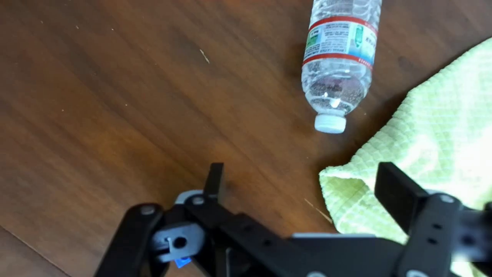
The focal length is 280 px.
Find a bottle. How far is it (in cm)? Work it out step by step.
Position in the image: (342, 35)
Opposite edges: (303, 59), (371, 68)
Size in the image = sqrt((371 - 303)^2 + (68 - 59)^2) = 69 px
Physical size ≈ 6.1 cm
Distance from the camera = focal length * physical size / size in the image = 280 * 6.1 / 69 = 24.8 cm
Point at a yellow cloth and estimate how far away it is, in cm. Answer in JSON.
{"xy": [434, 137], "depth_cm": 30.5}
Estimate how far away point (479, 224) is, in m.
0.109
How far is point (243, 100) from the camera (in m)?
0.281
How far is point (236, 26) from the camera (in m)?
0.286
